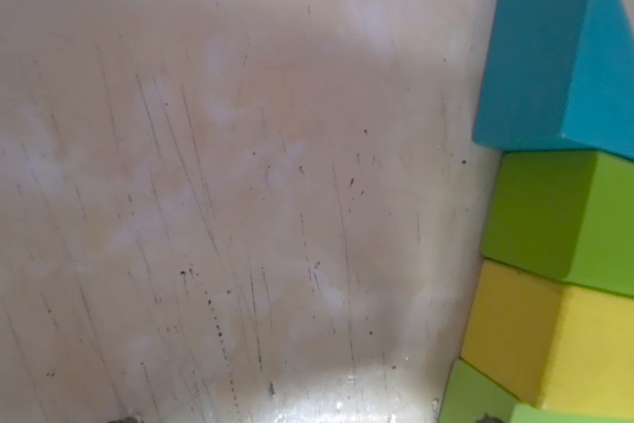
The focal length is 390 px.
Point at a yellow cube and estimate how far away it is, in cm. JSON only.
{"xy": [596, 353], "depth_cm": 9.6}
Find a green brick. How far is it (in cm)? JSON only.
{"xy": [596, 221], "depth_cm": 9.1}
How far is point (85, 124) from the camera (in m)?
0.085
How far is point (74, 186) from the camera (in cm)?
8.6
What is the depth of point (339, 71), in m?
0.099
